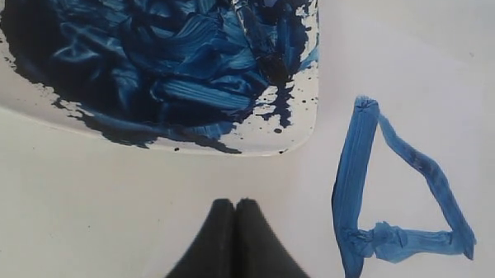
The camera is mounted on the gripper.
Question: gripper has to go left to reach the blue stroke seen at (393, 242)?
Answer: no

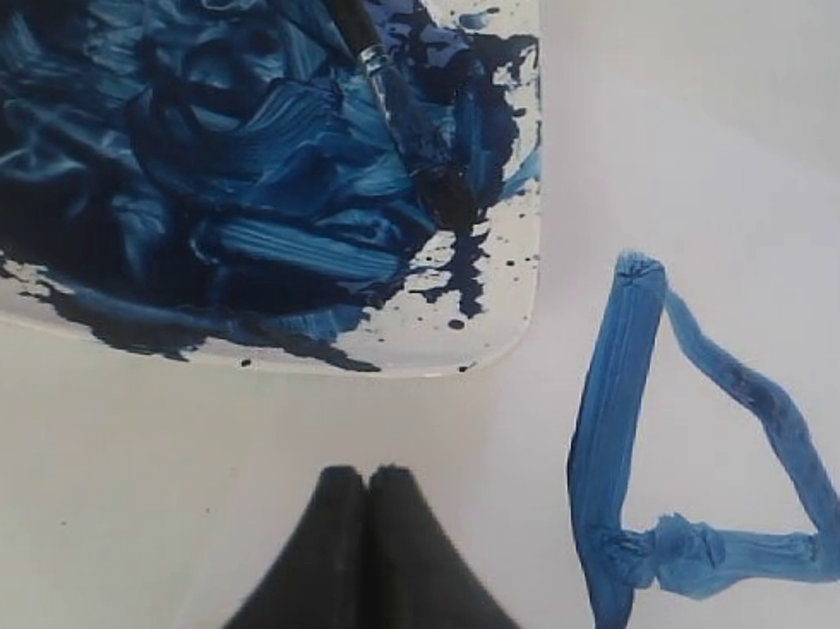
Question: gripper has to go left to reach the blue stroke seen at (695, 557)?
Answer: no

